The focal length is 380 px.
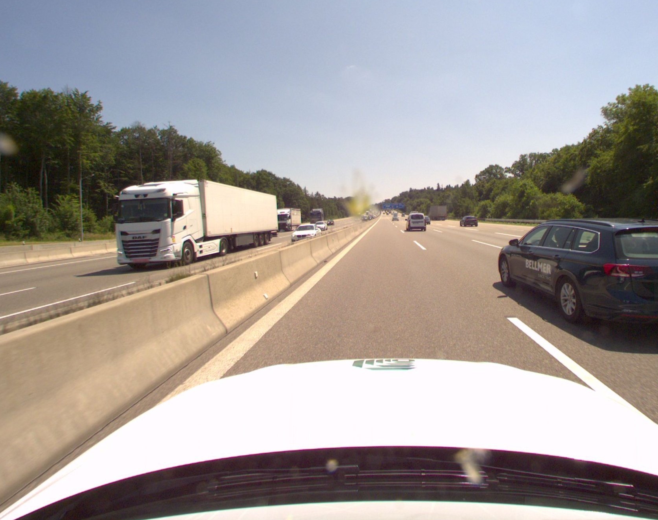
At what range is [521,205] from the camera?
6331 cm

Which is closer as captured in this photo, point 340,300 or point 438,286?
point 340,300

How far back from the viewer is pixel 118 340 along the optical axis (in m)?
3.71

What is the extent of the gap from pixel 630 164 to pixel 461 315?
4932 centimetres

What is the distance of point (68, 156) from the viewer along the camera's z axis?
8485cm

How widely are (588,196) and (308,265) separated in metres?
65.8

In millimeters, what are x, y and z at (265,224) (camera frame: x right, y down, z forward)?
(-4655, -2776, 29776)

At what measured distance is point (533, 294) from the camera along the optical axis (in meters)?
6.33

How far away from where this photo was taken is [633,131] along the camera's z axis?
3742 cm

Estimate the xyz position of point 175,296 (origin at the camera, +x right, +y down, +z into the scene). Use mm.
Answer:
(-1665, 372, 4586)

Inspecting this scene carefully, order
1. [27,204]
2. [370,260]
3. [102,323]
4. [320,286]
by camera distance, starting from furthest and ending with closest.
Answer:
[27,204] > [370,260] > [320,286] > [102,323]

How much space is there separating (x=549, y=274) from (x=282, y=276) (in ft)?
17.6

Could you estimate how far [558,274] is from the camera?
5.18 metres

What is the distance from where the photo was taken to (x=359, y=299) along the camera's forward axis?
7184 mm

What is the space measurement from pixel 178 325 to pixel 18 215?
63560 mm

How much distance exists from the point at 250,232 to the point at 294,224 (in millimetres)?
44419

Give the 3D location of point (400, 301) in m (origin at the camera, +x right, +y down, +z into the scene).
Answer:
(1.32, 0.72, 6.93)

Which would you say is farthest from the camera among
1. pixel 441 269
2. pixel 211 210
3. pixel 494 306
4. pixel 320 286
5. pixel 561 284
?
pixel 211 210

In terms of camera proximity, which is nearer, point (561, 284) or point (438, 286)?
point (561, 284)

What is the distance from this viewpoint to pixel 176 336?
451cm

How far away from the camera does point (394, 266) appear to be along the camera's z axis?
11.5 meters

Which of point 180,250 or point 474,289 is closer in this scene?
point 474,289

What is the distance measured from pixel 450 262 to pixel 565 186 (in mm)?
66759
